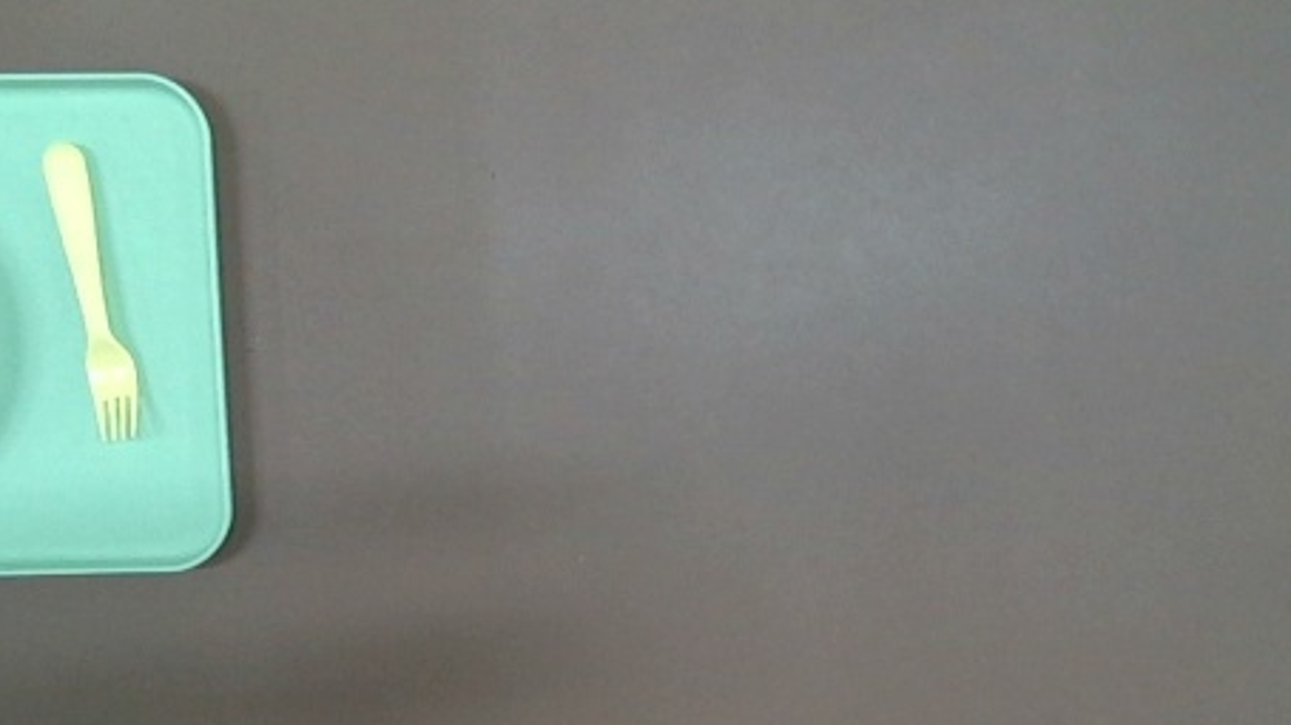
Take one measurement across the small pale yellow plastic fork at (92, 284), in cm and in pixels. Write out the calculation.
True size ~ 15.9 cm
Edge pixels: (63, 144), (126, 439)
Size in the image = sqrt((126 - 63)**2 + (439 - 144)**2) = 302 px
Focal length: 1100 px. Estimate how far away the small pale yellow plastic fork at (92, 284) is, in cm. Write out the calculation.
Distance = focal length * true size / size in the image = 1100 * 15.9 / 302 = 57.9 cm
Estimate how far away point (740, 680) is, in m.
0.632
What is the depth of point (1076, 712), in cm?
64.3
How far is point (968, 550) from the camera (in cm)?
62.9
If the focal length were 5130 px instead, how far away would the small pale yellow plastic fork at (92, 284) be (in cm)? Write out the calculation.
Distance = focal length * true size / size in the image = 5130 * 15.9 / 302 = 270.1 cm
